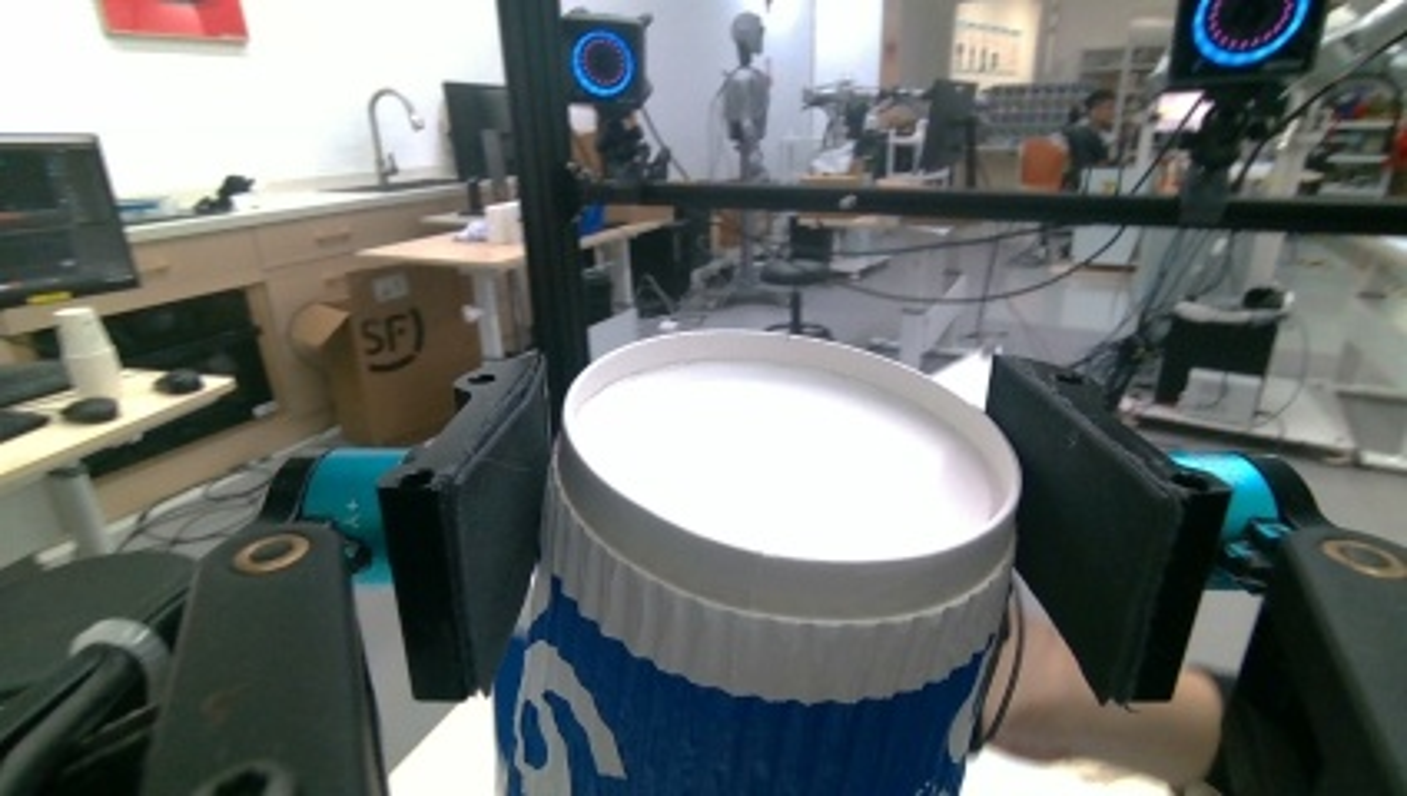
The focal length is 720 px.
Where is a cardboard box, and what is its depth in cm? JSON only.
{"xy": [393, 339], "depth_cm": 250.5}
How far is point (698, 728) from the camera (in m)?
0.075
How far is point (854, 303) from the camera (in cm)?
409.1
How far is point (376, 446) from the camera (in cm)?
257.6
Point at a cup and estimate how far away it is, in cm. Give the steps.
Location: (84, 346)
Edge pixels: (74, 309), (103, 397)
Span in the image = √((103 - 74)² + (397 - 309)²) = 93 px
True span ≈ 16.7 cm
Distance from the camera = focal length × true span / span in the image = 720 × 16.7 / 93 = 129.3 cm
